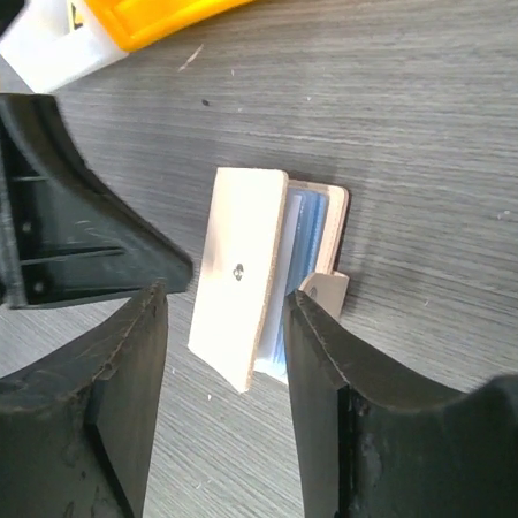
**Question:** Would moving the gripper 3 cm in its pointing direction leave it still before the card holder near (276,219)?
**Answer:** yep

**Question:** right of the claw: the card holder?
**Answer:** yep

